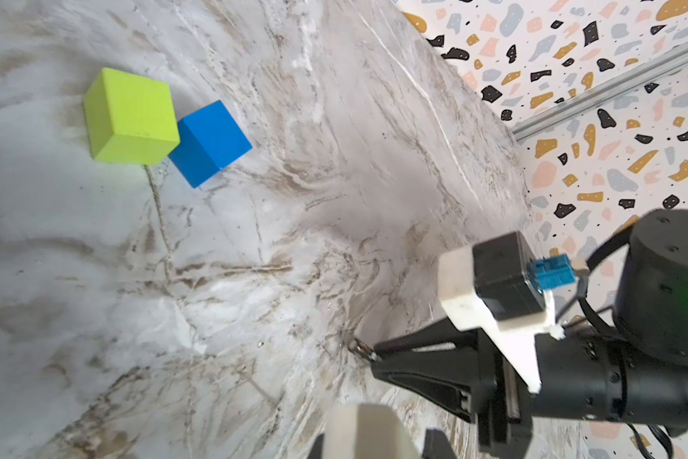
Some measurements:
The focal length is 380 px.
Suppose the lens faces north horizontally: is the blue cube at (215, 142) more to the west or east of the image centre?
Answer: west
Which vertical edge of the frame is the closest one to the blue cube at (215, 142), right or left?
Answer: left
